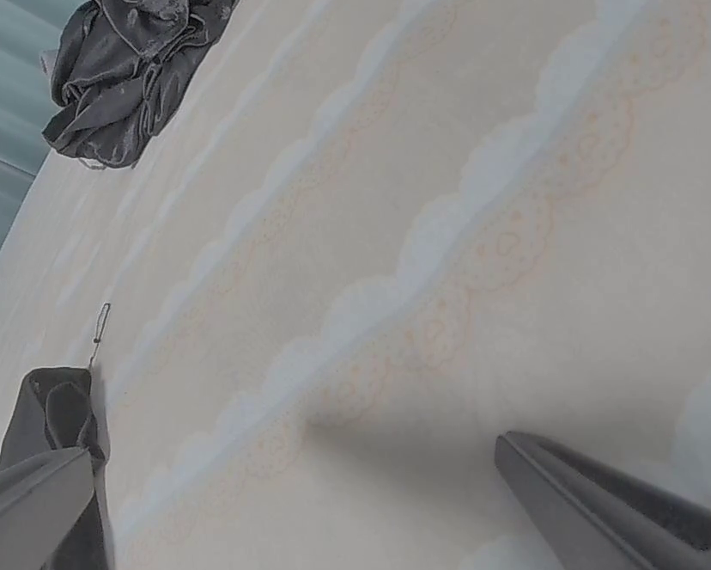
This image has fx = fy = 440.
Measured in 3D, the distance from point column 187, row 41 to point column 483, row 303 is 312 mm.
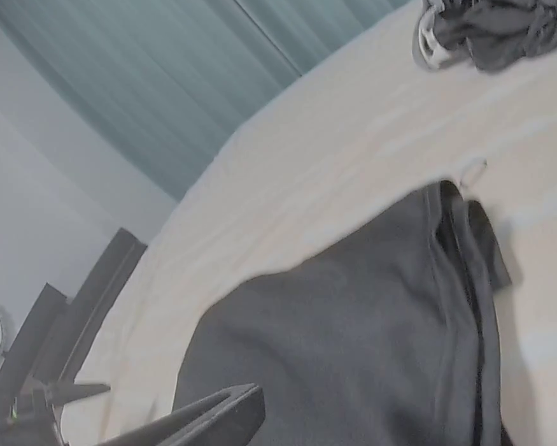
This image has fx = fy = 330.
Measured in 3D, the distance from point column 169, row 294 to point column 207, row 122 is 1755 mm.
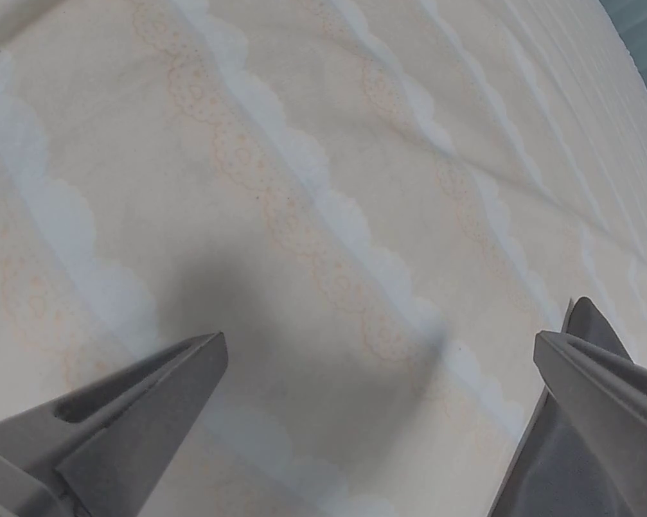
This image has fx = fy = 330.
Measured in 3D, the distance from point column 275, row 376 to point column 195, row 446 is 32 mm.
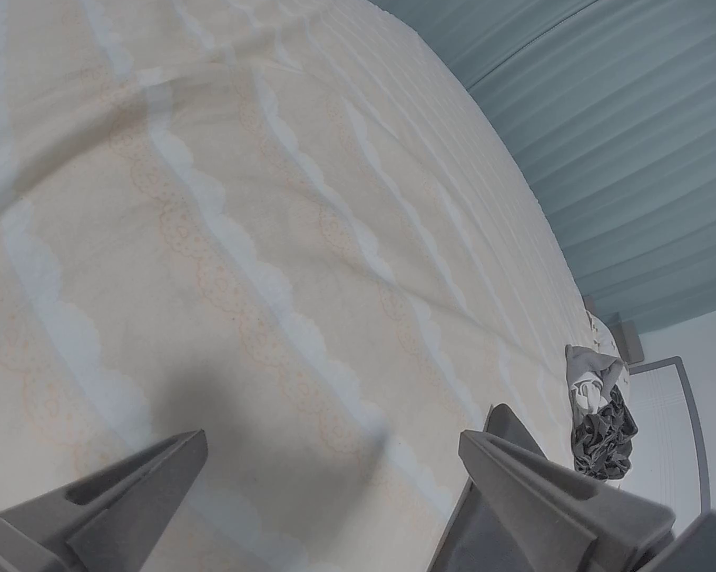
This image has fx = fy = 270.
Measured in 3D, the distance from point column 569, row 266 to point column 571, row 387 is 1240 mm.
